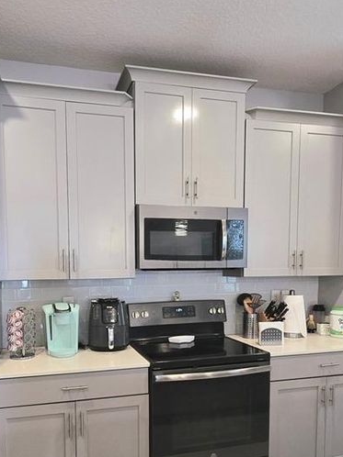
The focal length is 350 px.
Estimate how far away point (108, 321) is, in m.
2.227
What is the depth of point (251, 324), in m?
2.588
